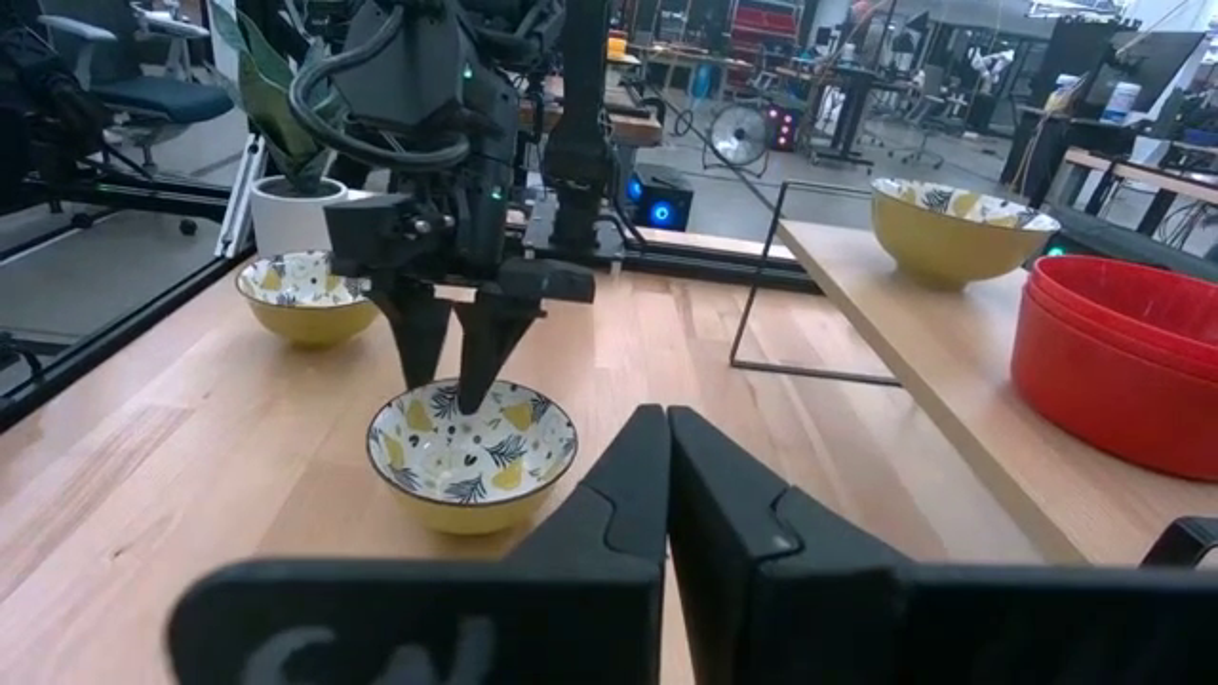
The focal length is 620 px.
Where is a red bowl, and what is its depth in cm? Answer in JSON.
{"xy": [1131, 406], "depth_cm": 26.1}
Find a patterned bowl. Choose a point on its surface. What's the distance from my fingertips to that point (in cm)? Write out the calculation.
Where the fingertips would meet: pixel (663, 448), depth ~ 10.9 cm
Patterned bowl: pixel (471, 467), depth ~ 40.2 cm
Ahead = object depth - fingertip depth = 40.2 - 10.9 = 29.3 cm
Right of the fingertips ~ -9.7 cm
Down from the fingertips ~ 6.2 cm
Total distance = sqrt(ahead**2 + right**2 + down**2) = sqrt(29.3**2 + (-9.7)**2 + 6.2**2) = 31.5 cm
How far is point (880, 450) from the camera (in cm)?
54.4
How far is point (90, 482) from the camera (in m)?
0.381
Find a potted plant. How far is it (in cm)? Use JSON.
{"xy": [290, 196], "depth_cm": 65.9}
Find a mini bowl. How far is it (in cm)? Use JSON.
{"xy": [962, 236], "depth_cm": 40.6}
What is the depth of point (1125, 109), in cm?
342.3
